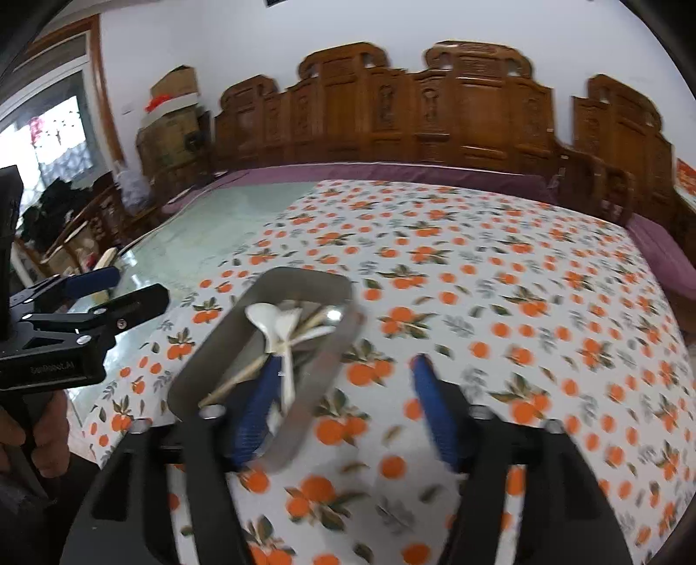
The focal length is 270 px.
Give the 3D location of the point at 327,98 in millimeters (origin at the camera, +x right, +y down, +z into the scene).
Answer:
(-100, -1042, 1158)

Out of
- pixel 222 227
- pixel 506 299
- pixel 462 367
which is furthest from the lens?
pixel 222 227

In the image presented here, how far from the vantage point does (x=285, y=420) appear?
0.582ft

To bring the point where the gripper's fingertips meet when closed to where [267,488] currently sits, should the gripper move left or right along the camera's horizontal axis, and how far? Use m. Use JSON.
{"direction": "left", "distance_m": 0.069}

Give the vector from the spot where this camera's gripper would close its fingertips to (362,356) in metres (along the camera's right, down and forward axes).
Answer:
(0.015, 0.028, 0.142)

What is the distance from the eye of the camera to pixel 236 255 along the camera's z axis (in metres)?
0.464

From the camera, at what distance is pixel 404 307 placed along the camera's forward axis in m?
0.315

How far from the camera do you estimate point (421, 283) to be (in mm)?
342

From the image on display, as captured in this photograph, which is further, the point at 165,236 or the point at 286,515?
the point at 165,236

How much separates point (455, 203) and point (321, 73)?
47.54 inches

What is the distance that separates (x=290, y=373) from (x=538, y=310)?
0.301m

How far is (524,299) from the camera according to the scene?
0.291 metres

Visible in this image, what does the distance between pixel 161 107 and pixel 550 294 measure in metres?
2.220

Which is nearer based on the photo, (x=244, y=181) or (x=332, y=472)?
(x=332, y=472)

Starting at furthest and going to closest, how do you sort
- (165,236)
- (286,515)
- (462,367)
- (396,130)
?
(396,130)
(165,236)
(462,367)
(286,515)

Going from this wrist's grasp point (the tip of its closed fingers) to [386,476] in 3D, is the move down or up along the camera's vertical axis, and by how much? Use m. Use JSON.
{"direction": "down", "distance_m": 0.111}

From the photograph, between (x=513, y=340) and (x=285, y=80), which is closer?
(x=513, y=340)

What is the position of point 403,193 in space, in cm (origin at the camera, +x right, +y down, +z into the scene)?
(12.9, -22.9, 57.4)

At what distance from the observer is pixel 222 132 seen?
1.539m

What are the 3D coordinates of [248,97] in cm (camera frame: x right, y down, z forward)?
(-64.0, -128.5, 131.9)

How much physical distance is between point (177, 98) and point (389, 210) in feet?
6.340

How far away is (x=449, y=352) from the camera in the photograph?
0.258 metres

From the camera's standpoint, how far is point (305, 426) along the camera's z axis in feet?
0.697

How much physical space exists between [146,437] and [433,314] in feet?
0.958

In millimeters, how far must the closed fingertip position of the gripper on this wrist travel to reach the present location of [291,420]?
94

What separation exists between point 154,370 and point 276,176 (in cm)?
121.0

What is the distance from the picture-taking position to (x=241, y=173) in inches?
58.55
